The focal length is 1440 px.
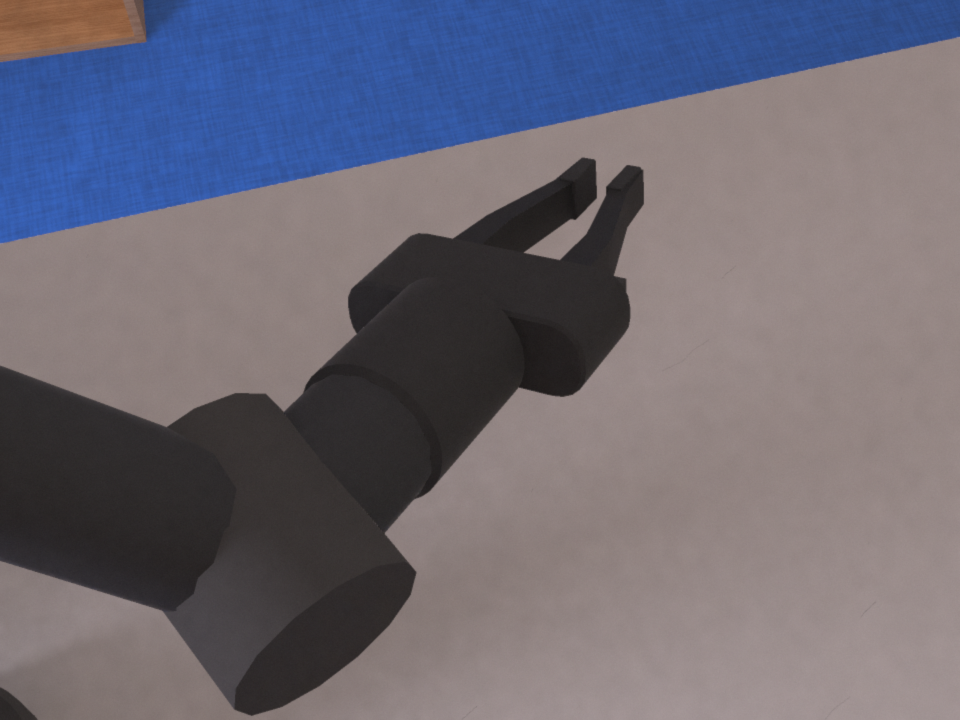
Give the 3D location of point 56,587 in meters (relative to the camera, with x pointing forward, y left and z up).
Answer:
(0.768, 0.226, -0.122)

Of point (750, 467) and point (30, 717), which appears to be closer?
point (30, 717)

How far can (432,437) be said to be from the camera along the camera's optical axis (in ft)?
1.745

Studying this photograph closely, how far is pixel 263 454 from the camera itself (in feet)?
1.574

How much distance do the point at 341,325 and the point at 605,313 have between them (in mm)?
289

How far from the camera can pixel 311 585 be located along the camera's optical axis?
0.453 meters

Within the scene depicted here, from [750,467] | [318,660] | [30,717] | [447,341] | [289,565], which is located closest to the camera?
[289,565]

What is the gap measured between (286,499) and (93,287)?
0.434 meters

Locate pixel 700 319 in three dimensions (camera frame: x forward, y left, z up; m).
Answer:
(0.846, -0.130, 0.024)

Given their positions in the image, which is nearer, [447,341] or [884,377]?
[447,341]

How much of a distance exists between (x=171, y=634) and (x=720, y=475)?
1.013 feet

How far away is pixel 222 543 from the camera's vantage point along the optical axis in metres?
0.461

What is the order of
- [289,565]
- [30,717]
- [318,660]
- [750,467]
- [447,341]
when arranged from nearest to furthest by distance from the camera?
[289,565], [318,660], [447,341], [30,717], [750,467]

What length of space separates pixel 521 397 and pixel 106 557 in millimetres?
400

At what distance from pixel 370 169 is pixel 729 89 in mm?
239

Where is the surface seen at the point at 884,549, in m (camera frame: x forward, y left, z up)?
(0.775, -0.218, -0.102)

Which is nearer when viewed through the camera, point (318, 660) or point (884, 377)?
point (318, 660)

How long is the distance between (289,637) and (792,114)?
585mm

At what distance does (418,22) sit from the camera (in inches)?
80.64

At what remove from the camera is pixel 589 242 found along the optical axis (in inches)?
25.08

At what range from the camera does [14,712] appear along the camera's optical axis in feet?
2.296

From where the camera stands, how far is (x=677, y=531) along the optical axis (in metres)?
0.781

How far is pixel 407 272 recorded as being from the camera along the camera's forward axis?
0.613 m
